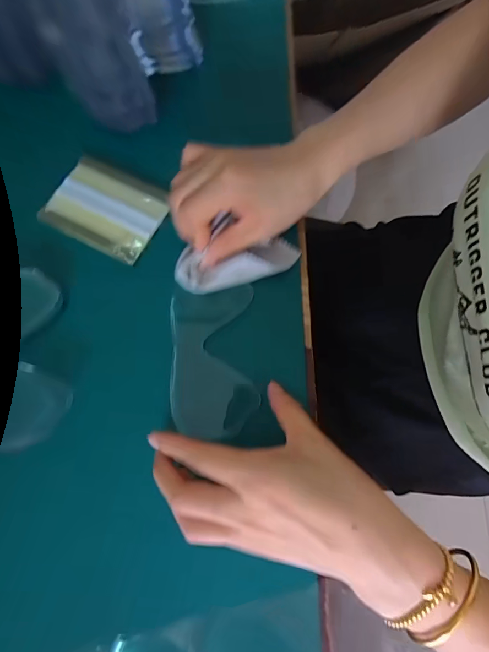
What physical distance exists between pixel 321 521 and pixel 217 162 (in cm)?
23.9

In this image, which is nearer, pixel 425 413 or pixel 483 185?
pixel 483 185

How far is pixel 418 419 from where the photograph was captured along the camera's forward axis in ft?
1.119

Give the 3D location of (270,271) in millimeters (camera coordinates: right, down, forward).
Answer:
(22, -45, 296)

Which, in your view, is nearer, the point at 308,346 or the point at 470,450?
the point at 308,346

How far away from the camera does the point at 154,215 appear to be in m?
0.319

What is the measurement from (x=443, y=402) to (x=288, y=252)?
19.6 centimetres

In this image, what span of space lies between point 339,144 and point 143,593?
371mm

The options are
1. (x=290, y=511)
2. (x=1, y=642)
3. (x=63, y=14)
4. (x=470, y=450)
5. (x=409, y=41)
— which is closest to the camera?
(x=290, y=511)

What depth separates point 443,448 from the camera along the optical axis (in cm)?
34.7

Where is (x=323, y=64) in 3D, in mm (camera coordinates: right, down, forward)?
(219, -723, 993)

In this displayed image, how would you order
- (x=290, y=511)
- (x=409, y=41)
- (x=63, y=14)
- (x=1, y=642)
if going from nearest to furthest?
1. (x=290, y=511)
2. (x=1, y=642)
3. (x=63, y=14)
4. (x=409, y=41)

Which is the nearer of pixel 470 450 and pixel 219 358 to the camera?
pixel 219 358

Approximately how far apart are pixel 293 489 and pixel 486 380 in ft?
0.403

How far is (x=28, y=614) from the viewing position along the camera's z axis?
246 millimetres

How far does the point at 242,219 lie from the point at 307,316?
9.4 centimetres

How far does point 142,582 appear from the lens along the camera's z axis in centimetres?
26.9

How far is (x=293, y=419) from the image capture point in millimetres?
242

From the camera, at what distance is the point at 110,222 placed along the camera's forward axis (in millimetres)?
315

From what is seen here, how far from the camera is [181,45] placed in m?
0.347

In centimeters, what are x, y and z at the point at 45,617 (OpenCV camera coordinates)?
(-13.6, 20.0, 24.6)

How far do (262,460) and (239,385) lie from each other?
7.6cm

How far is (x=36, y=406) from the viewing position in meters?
0.267
